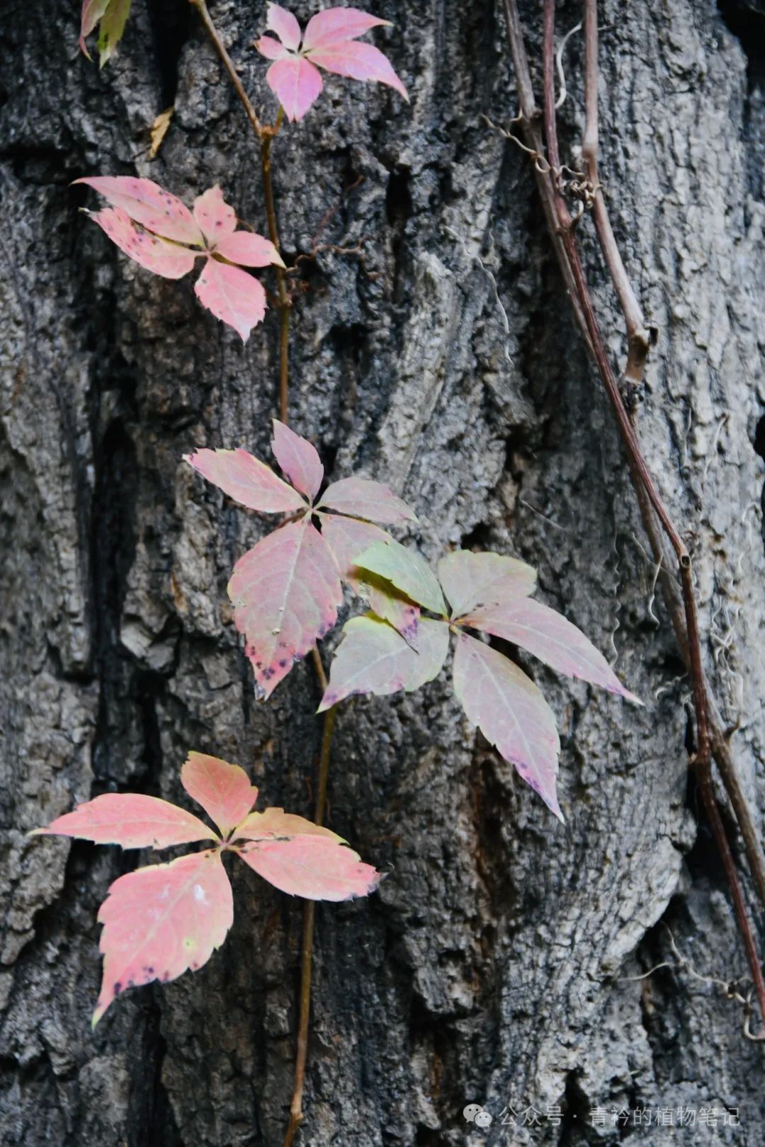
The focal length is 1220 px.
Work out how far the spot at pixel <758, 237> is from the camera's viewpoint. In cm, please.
I'd estimate 51.1 cm.
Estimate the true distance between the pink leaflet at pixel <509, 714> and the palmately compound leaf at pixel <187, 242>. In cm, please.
Best guess: 20.2 cm.
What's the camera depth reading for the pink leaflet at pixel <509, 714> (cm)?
Its depth is about 38.5 cm.
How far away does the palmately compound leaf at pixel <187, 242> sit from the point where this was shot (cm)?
43.5 cm or so.
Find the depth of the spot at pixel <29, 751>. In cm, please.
Around 46.5 cm.
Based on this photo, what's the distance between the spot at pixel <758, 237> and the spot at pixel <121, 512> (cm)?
I'd say 28.7 cm.
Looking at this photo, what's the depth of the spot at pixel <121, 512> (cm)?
Close to 48.2 cm.
